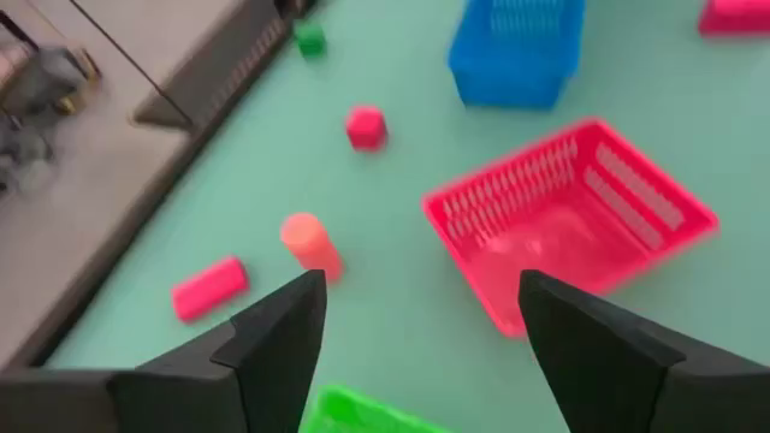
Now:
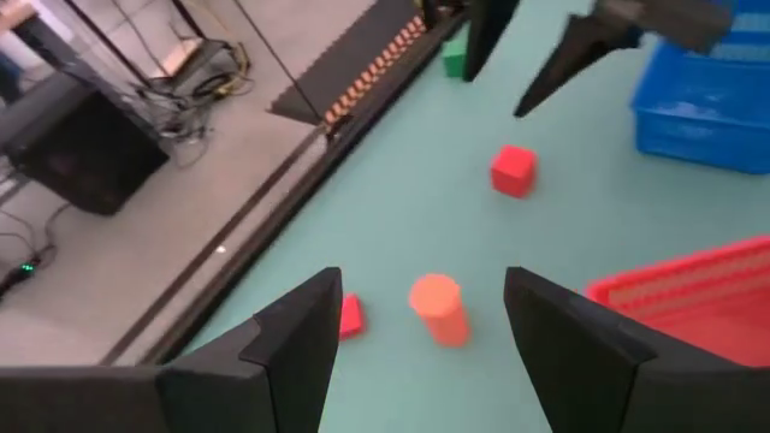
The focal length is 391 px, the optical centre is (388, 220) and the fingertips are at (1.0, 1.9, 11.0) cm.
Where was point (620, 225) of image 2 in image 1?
[454, 161]
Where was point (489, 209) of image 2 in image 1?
[349, 164]
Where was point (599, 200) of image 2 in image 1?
[437, 144]
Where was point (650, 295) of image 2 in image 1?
[473, 203]
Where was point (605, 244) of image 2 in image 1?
[445, 177]
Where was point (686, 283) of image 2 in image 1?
[496, 189]
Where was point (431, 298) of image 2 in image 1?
[297, 232]
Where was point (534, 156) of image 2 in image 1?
[382, 114]
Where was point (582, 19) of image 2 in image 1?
out of view
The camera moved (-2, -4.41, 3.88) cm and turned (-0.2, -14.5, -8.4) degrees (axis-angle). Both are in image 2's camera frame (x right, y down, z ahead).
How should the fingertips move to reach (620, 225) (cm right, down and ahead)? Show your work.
Match in image 1: (454, 161)
Lens distortion: small
Without the rotation = (454, 161) rotated by (0.2, 14.5, 8.4) degrees = (572, 173)
Parallax in y = 173 - 225 = -52 px
Pixels from centre = 173 - 220 = -47 px
Depth = (focal length * move down - pixels from centre * move ahead) / parallax = (391 * (-4.41) - (-47) * 3.88) / (-52) = (-1724.31 - (-182.36)) / (-52) = -1541.95 / (-52) = 29.7 cm
Right of the camera = (x - centre x) * depth / focal length = (620 - 388) * 29.7 / 391 = 17.6 cm
Down from the camera = (y - centre y) * depth / focal length = (225 - 220) * 29.7 / 391 = 0.4 cm
Offset = (right, down, depth) - fingertips = (17.6, 0.4, 29.7) - (1.0, 1.9, 11.0) = (16.6, -1.5, 18.7) cm
Between the fingers? no
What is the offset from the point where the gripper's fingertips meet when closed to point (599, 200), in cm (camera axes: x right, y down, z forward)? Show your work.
Match in image 1: (437, 144)
Lens distortion: small
Without the rotation = (437, 144) rotated by (0.2, 14.5, 8.4) degrees = (555, 153)
Parallax in y = 153 - 200 = -47 px
Pixels from centre = 153 - 220 = -67 px
Depth = (focal length * move down - pixels from centre * move ahead) / parallax = (391 * (-4.41) - (-67) * 3.88) / (-47) = (-1724.31 - (-259.96)) / (-47) = -1464.35 / (-47) = 31.2 cm
Right of the camera ≈ 17.1 cm
Down from the camera ≈ -1.6 cm
Offset = (right, down, depth) - fingertips = (17.1, -1.6, 31.2) - (1.0, 1.9, 11.0) = (16.1, -3.5, 20.2) cm
Between the fingers? no
